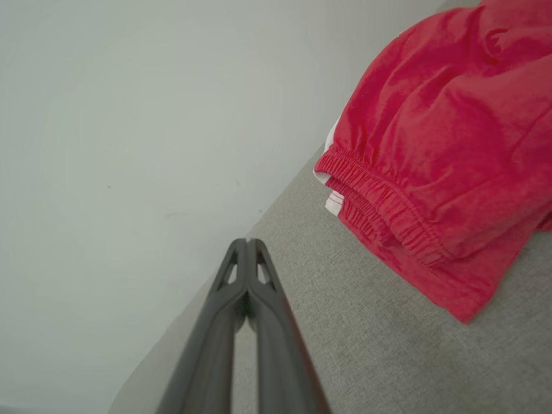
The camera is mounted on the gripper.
Input: i need the depth for the point at <483, 171>
Output: 0.128 m.
Input: i need the depth for the point at <407, 45>
Output: 0.197 m.
Input: i need the depth for the point at <361, 146>
Output: 0.191 m.
Input: i need the depth for the point at <537, 249>
Output: 0.149 m.
Input: i need the depth for the point at <95, 181>
Output: 0.480 m.
Input: i need the depth for the point at <60, 130>
Output: 0.438 m.
